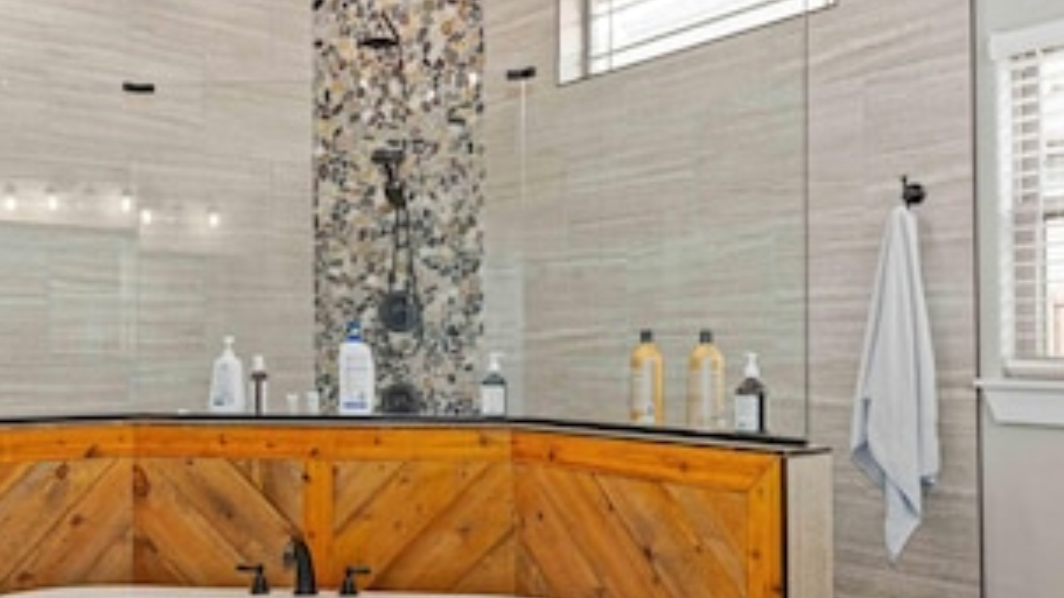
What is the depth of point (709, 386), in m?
2.961
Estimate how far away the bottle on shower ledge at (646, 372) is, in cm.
305.7
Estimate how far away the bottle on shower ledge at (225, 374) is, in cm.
361.1
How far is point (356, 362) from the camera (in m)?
3.531
